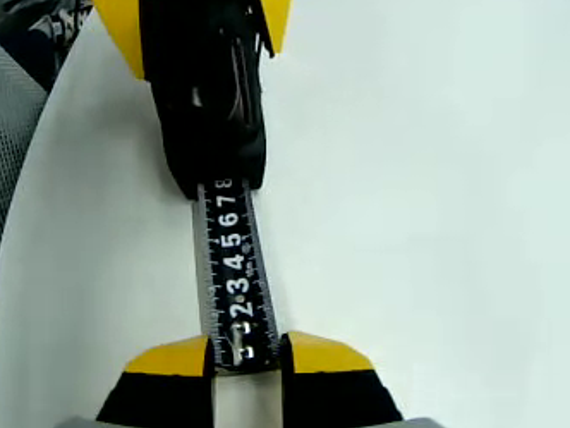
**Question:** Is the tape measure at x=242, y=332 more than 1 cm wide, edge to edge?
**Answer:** Yes.

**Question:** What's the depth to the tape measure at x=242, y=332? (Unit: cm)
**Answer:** ~11.3 cm.

